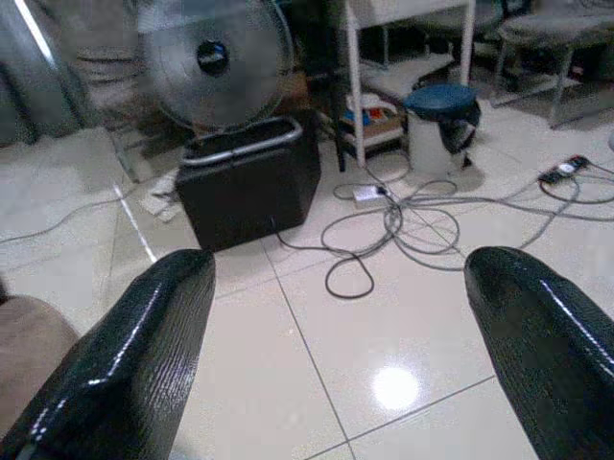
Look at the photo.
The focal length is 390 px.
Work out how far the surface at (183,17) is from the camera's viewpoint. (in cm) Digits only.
102.8
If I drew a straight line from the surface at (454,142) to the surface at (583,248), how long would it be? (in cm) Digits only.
51.6
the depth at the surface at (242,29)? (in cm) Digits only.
105.3
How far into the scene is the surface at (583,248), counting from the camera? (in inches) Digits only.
42.7
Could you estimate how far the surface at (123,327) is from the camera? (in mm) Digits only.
64
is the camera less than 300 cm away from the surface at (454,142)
Yes.
